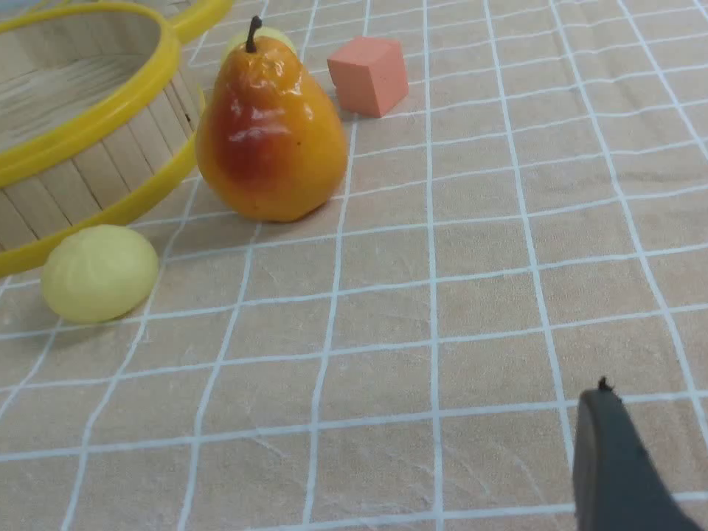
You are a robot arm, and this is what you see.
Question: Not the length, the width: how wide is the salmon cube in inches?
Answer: Approximately 1.9 inches

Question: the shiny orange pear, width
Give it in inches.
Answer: Approximately 2.9 inches

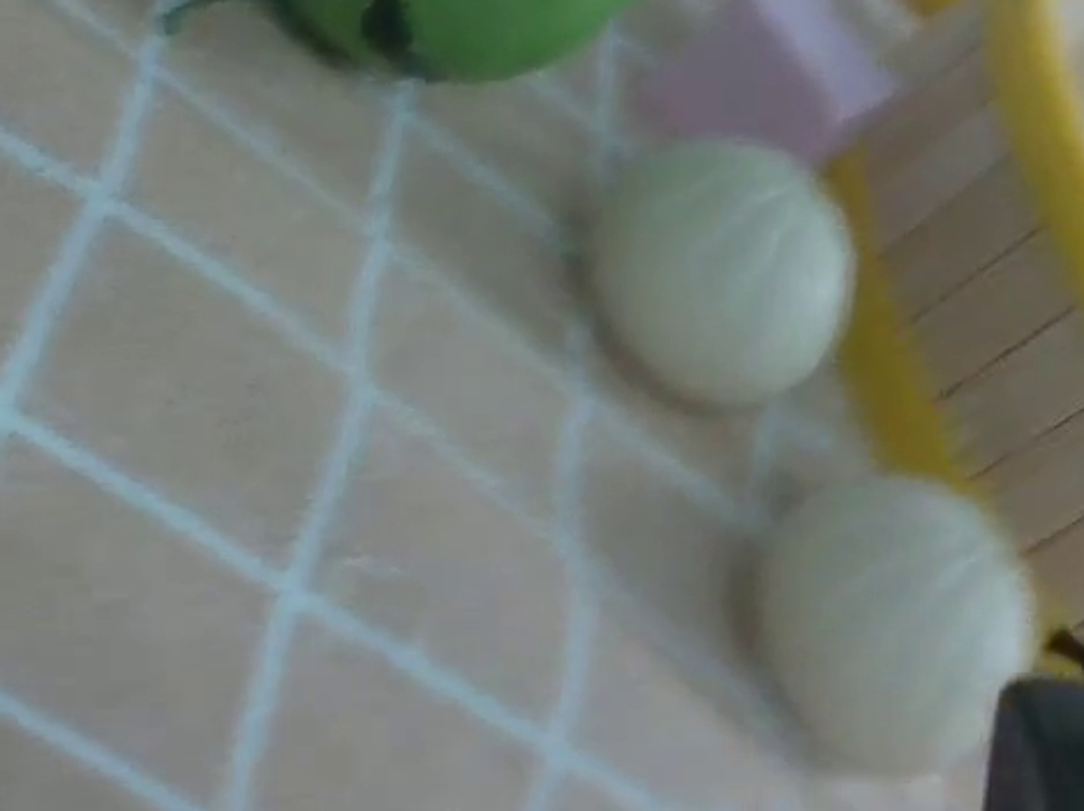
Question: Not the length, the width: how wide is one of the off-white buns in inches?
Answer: Approximately 1.8 inches

